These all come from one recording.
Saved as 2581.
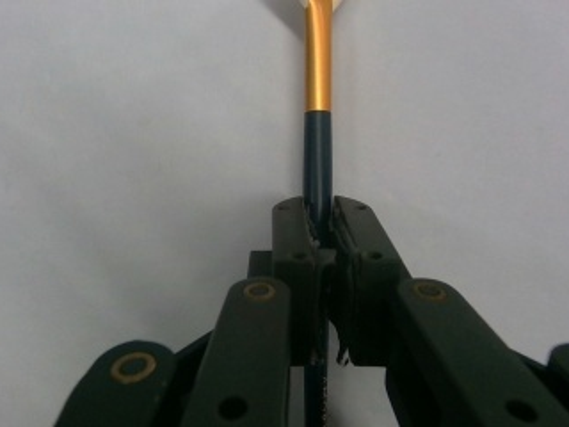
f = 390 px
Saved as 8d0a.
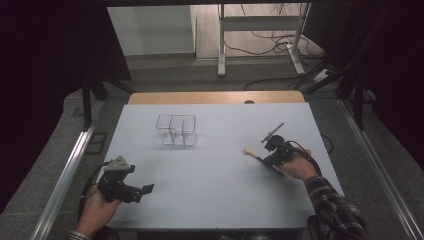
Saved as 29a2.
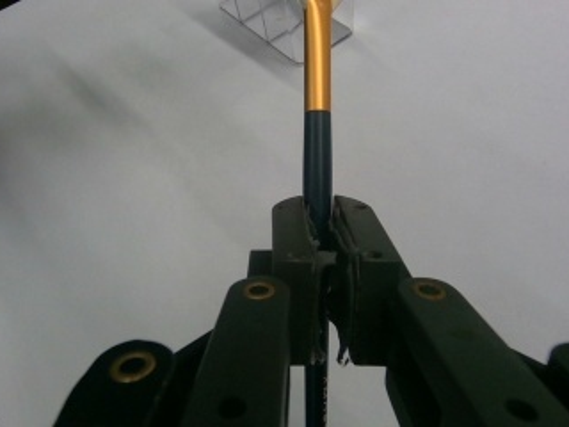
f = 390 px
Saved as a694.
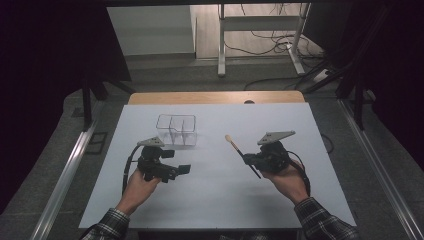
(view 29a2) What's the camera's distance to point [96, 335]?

~22.0 cm

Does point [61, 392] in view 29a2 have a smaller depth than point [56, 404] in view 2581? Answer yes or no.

no

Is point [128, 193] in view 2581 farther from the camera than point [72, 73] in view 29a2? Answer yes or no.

no

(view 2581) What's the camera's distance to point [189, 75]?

~11.8 cm

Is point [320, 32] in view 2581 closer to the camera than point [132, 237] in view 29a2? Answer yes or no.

yes

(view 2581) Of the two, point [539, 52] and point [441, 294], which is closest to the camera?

point [441, 294]

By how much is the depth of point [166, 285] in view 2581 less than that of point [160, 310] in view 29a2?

10.4 cm

